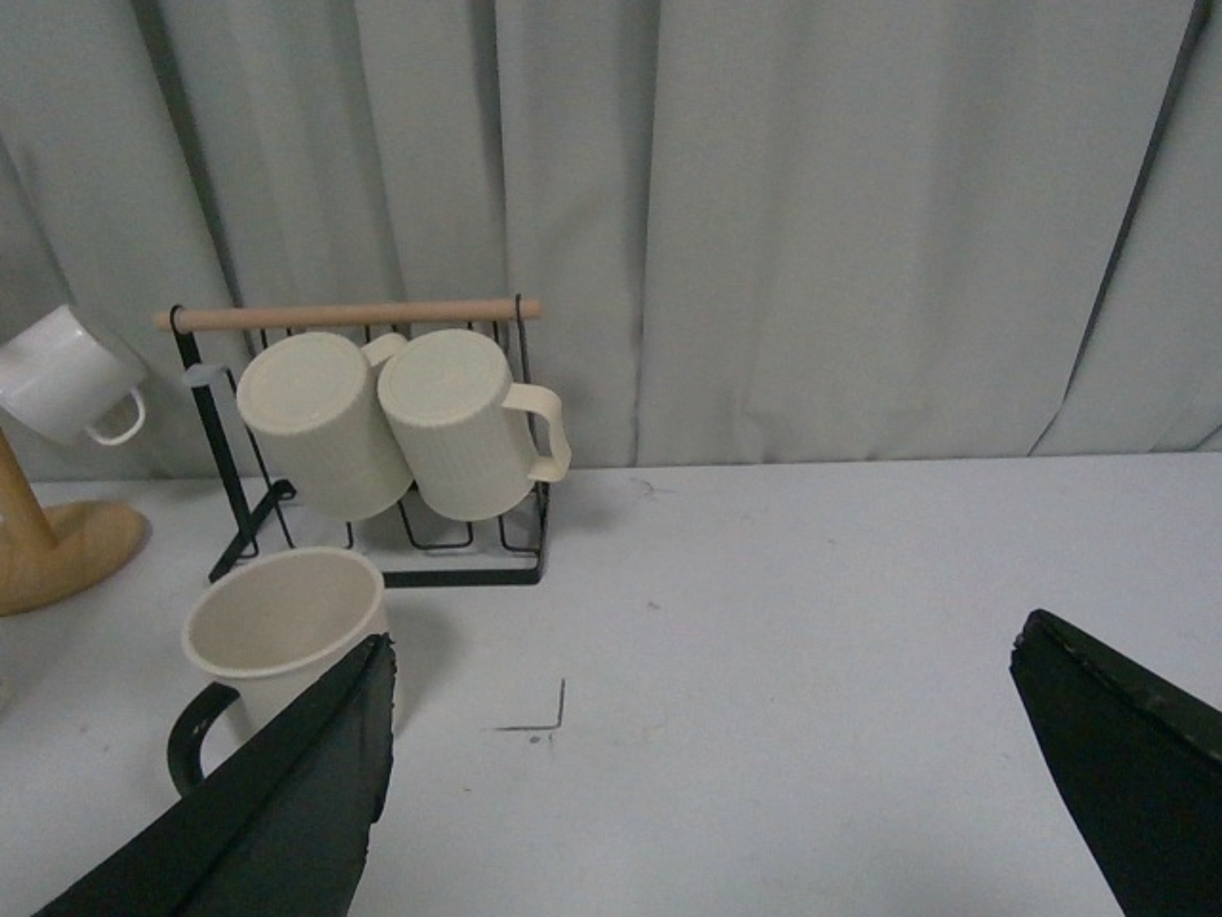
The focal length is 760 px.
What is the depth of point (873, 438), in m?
0.627
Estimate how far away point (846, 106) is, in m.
0.466
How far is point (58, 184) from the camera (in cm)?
48.6
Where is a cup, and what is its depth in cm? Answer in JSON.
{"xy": [62, 381], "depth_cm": 48.4}
